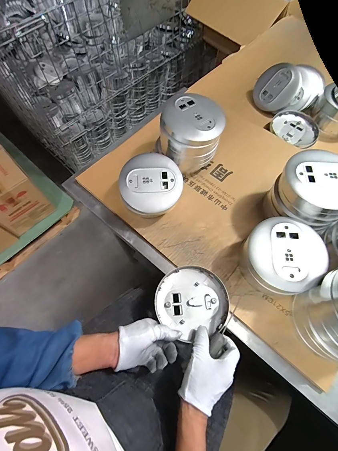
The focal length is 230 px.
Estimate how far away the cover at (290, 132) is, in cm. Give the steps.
Opposite edges: (274, 115), (316, 141)
True size ~ 14.4 cm
Apparent size = sqrt((316 - 274)**2 + (141 - 115)**2) = 49 px
Distance = focal length * true size / apparent size = 230 * 14.4 / 49 = 67.6 cm
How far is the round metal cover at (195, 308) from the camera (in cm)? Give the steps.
Opposite edges: (191, 265), (191, 343)
True size ~ 14.5 cm
Apparent size = 343 - 265 = 78 px
Distance = focal length * true size / apparent size = 230 * 14.5 / 78 = 42.8 cm
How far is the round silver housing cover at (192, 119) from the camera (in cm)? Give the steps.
Opposite edges: (160, 119), (225, 119)
True size ~ 13.9 cm
Apparent size = 225 - 160 = 65 px
Distance = focal length * true size / apparent size = 230 * 13.9 / 65 = 49.2 cm
